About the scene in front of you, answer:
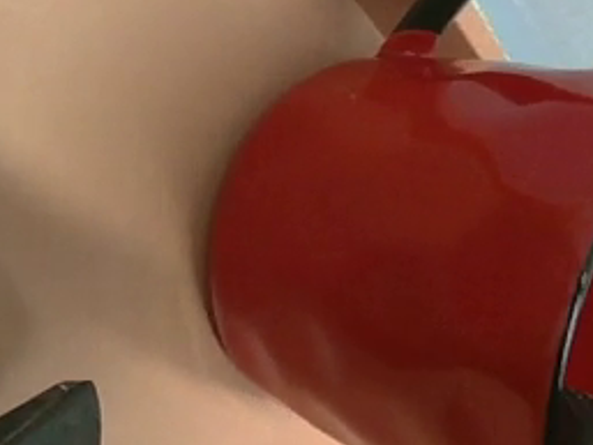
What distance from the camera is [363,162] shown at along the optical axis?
6.22 inches

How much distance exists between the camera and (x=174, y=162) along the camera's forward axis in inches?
7.09

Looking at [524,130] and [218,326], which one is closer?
[524,130]

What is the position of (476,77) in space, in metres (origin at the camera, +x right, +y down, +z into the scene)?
(0.032, -0.025, 0.161)

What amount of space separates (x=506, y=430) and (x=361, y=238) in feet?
0.132

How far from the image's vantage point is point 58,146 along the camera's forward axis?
161 millimetres

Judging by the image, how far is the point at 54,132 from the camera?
0.160 meters

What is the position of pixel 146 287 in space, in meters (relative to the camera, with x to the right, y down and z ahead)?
(-0.030, 0.013, 0.180)

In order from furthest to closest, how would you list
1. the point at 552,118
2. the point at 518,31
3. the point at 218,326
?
the point at 518,31, the point at 218,326, the point at 552,118

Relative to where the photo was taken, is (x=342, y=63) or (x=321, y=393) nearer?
(x=321, y=393)

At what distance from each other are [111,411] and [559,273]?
0.314 ft

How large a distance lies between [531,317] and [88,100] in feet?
0.285

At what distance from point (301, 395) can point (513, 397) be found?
0.054 meters

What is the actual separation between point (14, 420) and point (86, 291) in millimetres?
50

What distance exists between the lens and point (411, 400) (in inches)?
5.67

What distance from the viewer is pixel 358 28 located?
210 millimetres

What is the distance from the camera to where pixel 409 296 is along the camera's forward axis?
143mm

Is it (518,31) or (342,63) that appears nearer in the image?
(342,63)

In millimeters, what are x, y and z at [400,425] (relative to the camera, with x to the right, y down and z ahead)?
(17, 34, 149)

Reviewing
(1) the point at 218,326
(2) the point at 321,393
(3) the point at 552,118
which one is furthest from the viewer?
(1) the point at 218,326

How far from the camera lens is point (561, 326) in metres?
0.125

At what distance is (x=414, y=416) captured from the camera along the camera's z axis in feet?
0.475
